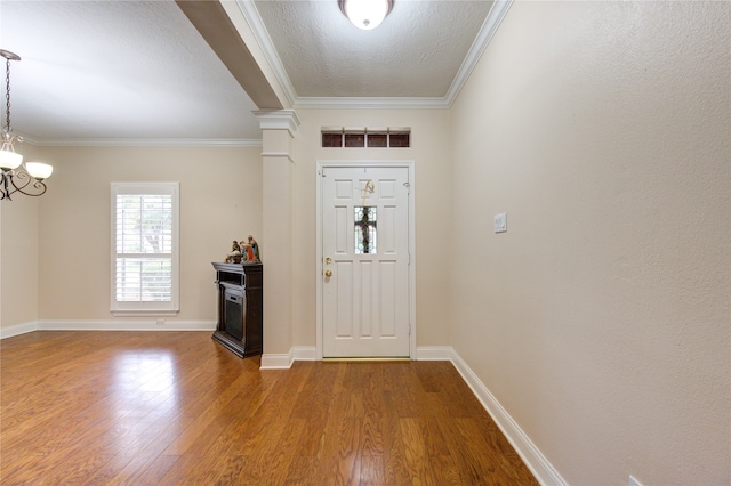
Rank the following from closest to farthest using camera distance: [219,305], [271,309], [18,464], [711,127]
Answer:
[711,127]
[18,464]
[271,309]
[219,305]

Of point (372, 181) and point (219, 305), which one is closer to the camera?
point (372, 181)

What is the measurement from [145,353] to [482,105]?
4.30 m

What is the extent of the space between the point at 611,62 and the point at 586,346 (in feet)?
3.50

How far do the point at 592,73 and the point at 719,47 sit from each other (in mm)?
431

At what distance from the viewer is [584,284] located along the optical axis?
1178 millimetres

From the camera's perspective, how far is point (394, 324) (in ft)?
10.1

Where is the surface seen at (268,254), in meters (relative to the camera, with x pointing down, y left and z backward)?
(0.12, 0.95, -2.86)

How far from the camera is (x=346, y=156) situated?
120 inches

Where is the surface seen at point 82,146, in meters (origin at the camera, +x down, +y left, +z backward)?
(-1.41, 4.14, -4.23)

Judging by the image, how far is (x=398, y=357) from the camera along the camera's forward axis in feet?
10.0

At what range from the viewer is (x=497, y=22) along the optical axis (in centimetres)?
192

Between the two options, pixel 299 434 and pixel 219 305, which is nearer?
pixel 299 434

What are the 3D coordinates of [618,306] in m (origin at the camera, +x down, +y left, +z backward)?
(0.22, -0.89, -1.01)

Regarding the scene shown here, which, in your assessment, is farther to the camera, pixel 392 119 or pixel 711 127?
pixel 392 119

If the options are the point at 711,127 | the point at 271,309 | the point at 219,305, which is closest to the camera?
the point at 711,127

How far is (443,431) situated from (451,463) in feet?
0.91

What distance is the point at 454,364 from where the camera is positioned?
2924mm

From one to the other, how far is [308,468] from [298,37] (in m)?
2.84

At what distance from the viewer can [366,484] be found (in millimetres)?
1466

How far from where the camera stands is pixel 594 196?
3.67 ft

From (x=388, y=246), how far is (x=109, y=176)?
4.29 m

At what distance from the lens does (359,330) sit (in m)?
3.06
